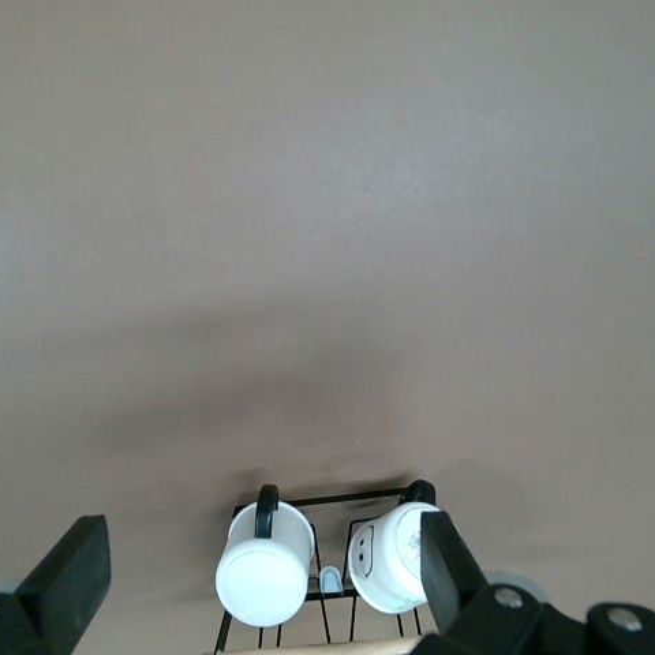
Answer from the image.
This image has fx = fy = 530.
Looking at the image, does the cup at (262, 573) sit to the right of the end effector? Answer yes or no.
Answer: No.
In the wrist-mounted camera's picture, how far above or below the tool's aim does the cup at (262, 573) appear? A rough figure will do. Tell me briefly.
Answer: 8in down relative to the gripper axis.
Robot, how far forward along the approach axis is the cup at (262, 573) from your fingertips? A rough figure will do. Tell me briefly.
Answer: Approx. 12in.
